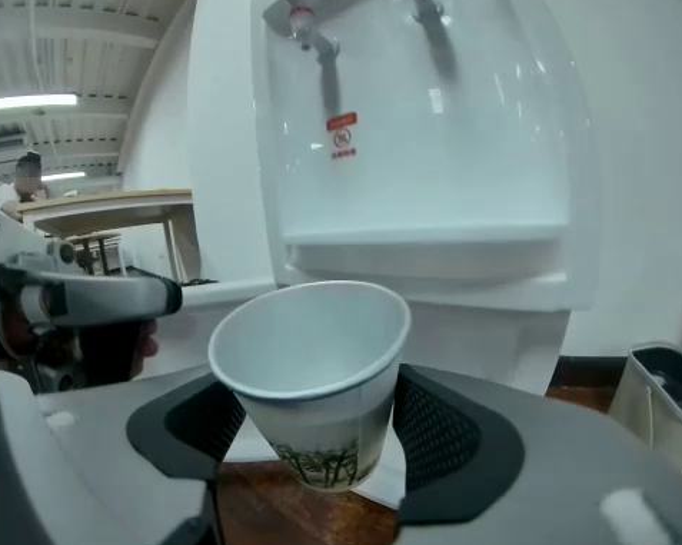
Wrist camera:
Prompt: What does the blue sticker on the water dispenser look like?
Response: The sticker is red and white, not blue.

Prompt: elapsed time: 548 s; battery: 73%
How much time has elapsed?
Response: 548 s

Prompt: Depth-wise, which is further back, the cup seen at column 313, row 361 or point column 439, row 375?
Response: cup seen at column 313, row 361

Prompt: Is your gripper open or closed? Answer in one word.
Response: Closed

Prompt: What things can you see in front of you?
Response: I can see a paper cup, a water dispenser with two taps, a warning sticker, a table, a bin, a ceiling light and a person in the background.

